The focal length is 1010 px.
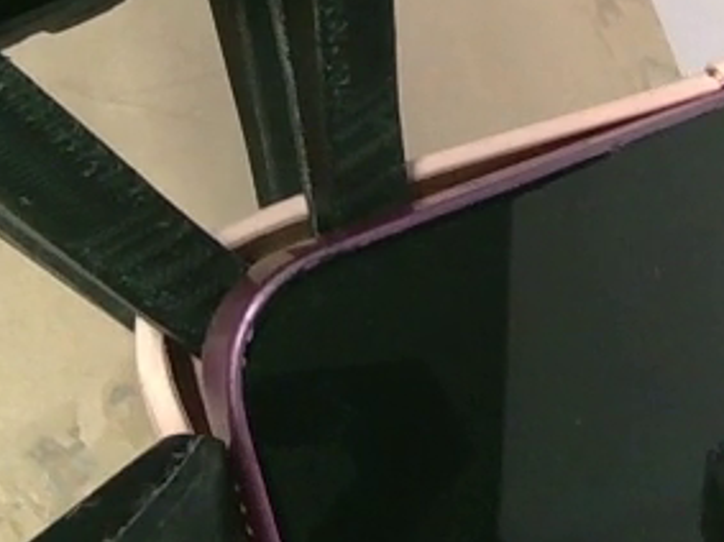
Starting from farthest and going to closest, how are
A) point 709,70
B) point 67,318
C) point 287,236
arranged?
1. point 67,318
2. point 709,70
3. point 287,236

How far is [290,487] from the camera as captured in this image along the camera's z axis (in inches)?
3.92

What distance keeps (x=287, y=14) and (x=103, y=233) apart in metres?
0.031

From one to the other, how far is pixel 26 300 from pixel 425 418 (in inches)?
11.56

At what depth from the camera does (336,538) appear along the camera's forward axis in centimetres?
10.2

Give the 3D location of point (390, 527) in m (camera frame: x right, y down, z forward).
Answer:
(0.003, 0.026, 0.105)

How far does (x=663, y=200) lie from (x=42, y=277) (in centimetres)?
29.6

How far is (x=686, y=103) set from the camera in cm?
13.0

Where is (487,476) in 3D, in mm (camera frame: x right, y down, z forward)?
(14, 22, 111)

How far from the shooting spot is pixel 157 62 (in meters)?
0.427

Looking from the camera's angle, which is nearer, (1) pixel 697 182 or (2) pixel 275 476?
(2) pixel 275 476

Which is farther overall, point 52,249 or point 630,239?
point 630,239

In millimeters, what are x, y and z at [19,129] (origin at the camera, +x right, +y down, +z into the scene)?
(-30, -13, 91)

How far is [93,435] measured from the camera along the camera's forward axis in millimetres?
373

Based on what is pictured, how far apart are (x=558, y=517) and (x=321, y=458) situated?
3.2 cm

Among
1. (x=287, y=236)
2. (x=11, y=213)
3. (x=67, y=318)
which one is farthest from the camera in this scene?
(x=67, y=318)

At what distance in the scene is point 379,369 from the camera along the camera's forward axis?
0.343ft

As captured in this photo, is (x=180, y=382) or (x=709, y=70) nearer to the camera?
(x=180, y=382)

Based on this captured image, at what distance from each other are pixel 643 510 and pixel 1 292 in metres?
0.294

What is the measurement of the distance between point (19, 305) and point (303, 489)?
29.4cm

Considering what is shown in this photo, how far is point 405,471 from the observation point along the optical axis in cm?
10.6

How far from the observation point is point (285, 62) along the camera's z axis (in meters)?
0.113

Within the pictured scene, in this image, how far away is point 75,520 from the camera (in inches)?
3.12
